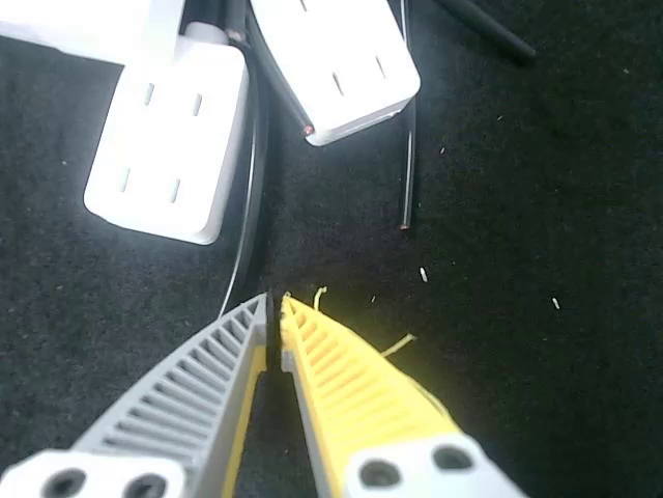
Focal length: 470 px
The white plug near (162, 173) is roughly 1.5 inches across.
